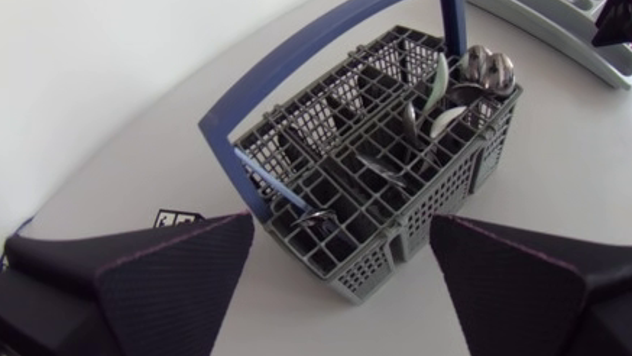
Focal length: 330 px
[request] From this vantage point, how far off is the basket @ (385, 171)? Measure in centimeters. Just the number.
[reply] 21.9
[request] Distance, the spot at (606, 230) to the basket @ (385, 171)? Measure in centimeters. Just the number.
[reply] 26.2
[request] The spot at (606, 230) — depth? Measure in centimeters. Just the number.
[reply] 23.9
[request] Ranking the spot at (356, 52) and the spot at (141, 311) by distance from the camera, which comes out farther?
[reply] spot at (356, 52)
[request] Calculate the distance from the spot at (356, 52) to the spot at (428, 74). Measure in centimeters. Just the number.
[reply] 7.6
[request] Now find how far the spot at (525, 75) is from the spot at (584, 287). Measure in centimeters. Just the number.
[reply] 43.4
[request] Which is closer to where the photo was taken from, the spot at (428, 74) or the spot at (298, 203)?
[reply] spot at (298, 203)
